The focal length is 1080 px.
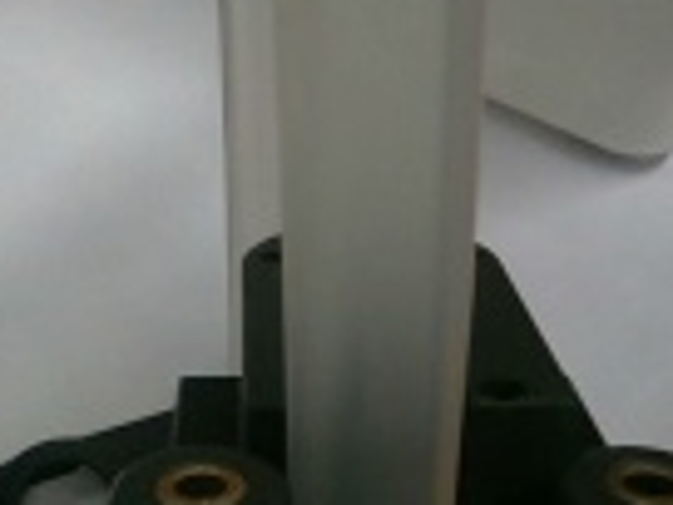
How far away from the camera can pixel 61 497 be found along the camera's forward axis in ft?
0.688

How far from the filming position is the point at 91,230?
270 millimetres

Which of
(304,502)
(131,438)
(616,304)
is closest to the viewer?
(304,502)

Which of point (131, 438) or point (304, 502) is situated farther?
point (131, 438)

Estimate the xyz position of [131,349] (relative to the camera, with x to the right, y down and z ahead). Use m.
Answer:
(-0.048, 0.022, 0.245)

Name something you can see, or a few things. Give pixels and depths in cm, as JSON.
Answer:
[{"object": "slim pale strip", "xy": [363, 304], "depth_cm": 7.1}]

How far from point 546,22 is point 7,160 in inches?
5.85

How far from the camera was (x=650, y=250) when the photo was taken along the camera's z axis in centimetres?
29.0

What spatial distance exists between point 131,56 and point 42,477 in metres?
0.155

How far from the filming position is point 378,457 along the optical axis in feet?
0.251

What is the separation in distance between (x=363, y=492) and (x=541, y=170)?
0.239m

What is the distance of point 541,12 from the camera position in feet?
0.952

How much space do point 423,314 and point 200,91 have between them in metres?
0.253

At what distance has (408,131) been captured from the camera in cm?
6.6

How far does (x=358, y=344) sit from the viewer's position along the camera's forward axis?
0.238ft

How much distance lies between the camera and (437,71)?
0.210 ft

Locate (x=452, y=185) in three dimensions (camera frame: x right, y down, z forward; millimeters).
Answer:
(7, -4, 67)

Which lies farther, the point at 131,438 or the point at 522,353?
the point at 131,438
